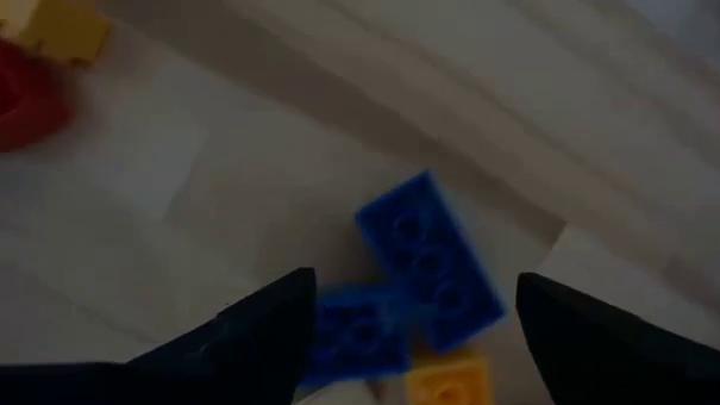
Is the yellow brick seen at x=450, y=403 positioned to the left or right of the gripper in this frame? right
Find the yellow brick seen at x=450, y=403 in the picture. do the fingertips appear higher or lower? higher
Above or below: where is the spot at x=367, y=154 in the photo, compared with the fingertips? above
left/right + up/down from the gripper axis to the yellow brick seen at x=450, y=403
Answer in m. 0.016 metres to the right, 0.070 metres down
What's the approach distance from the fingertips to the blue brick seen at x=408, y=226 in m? 0.043 metres
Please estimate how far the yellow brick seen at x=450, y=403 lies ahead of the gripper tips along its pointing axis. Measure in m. 0.024 metres
